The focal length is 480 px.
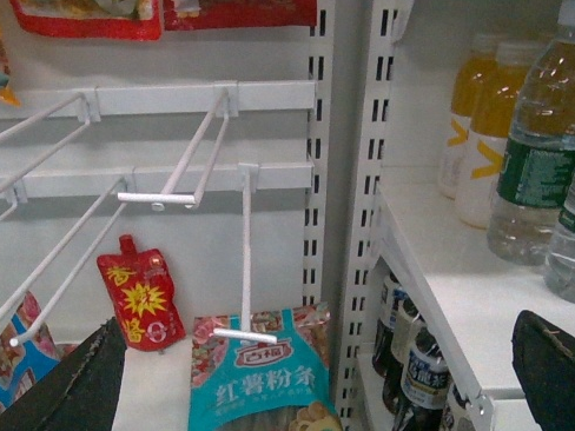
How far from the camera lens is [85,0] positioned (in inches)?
17.39

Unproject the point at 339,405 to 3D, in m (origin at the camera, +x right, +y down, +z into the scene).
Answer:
(0.089, 0.325, 0.800)

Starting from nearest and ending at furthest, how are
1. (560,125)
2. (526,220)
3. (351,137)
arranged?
(560,125), (526,220), (351,137)

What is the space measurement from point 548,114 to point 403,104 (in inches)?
8.17

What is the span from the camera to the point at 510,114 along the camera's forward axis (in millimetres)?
439

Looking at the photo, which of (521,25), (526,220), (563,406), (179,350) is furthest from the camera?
(179,350)

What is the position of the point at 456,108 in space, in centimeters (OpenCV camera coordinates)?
(18.2, -11.5, 52.2)

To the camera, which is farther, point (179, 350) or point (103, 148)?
point (179, 350)

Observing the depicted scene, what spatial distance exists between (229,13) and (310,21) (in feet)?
0.252

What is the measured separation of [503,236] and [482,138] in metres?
0.096

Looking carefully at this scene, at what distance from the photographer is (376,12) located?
1.708 feet

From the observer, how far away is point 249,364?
600 millimetres

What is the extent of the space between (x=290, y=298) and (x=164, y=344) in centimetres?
19.2

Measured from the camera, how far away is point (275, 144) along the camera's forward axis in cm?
57.5

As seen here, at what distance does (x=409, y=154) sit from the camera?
599mm

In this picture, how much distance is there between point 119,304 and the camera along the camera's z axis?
2.118 ft

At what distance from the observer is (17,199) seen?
1.776 feet

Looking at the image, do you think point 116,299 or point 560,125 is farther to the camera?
point 116,299

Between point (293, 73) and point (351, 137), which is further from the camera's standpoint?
point (351, 137)

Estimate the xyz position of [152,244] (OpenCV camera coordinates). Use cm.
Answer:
(-17.9, 3.8, 62.6)

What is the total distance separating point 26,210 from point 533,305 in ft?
1.855

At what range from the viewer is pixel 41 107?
496 mm

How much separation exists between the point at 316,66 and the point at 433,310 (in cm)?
30.4
